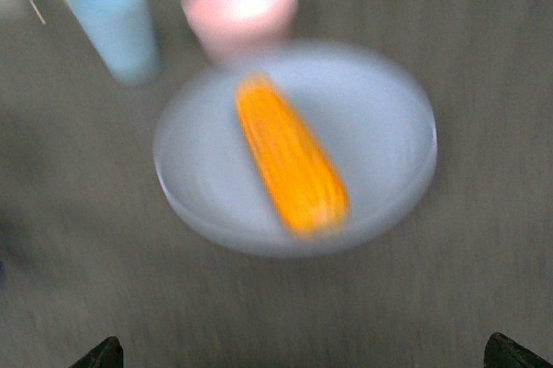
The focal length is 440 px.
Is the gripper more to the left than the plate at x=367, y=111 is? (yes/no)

yes

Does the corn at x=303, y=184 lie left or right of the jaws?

The answer is right.

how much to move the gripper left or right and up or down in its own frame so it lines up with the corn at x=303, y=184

The gripper should go 1.8 cm right and 4.5 cm down.

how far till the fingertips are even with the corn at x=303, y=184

Approx. 21.3 cm.

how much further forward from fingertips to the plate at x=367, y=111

Close to 32.6 cm.

